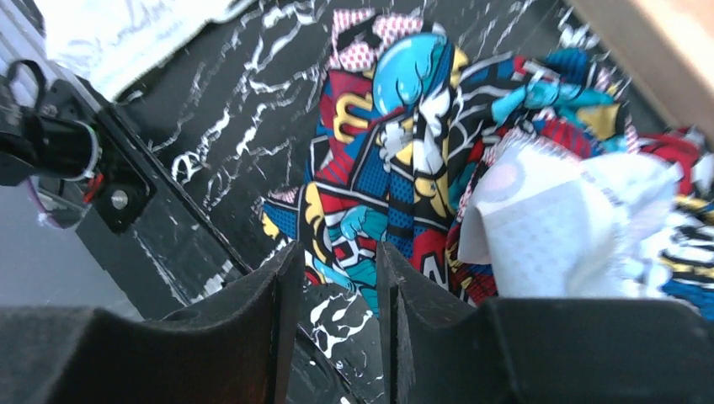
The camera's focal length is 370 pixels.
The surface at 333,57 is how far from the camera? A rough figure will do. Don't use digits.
Two hundred eighty-five millimetres
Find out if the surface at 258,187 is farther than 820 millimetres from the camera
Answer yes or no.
No
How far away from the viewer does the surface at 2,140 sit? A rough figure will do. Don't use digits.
Two hundred ninety-five millimetres
